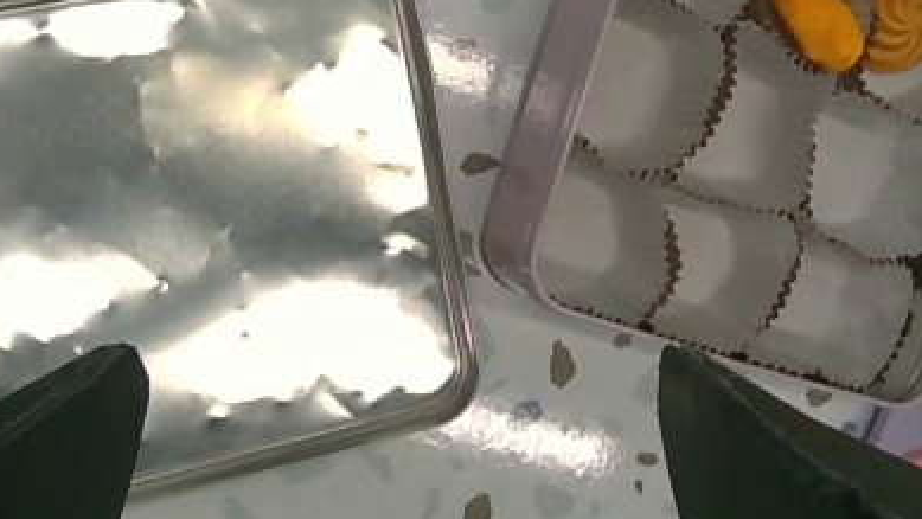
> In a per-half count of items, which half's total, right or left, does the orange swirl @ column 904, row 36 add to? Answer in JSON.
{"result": "right"}
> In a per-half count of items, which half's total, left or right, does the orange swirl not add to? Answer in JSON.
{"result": "left"}
